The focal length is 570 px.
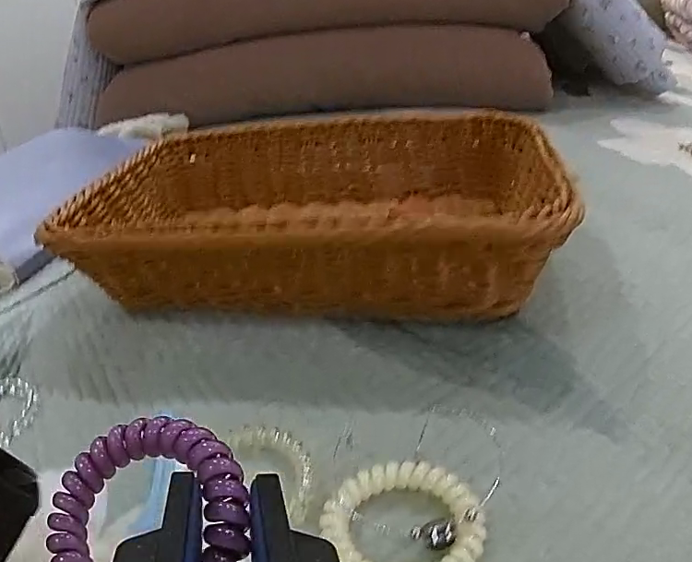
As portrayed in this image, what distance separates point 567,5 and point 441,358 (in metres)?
0.57

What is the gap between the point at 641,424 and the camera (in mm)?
206

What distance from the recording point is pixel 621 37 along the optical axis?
0.61 m

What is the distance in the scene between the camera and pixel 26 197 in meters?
0.44

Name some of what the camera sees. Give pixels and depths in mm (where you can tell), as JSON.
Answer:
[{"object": "pale clear coil bracelet", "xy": [273, 446]}, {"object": "green floral quilt", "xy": [689, 515], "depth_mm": 165}, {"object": "long woven wicker basket", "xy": [319, 228], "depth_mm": 238}, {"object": "purple spiral coil bracelet", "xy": [134, 469]}, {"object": "cream spiral coil bracelet", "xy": [402, 533]}]

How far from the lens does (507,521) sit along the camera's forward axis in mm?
176

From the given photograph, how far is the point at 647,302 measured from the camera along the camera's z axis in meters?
0.28

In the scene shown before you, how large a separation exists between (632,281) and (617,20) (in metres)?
0.48

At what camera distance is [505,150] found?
0.37 m

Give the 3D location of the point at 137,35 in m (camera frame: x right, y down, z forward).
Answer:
(-0.261, -0.337, 0.673)

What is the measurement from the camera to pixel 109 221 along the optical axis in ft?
1.13

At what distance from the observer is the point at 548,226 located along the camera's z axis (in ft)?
0.73

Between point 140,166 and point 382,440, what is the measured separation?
27.8 cm

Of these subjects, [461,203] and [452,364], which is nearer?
[452,364]

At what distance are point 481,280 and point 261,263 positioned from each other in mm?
102

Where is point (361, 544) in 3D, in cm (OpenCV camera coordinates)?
(0.8, 8.7, 17.5)

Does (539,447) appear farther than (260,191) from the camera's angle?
No
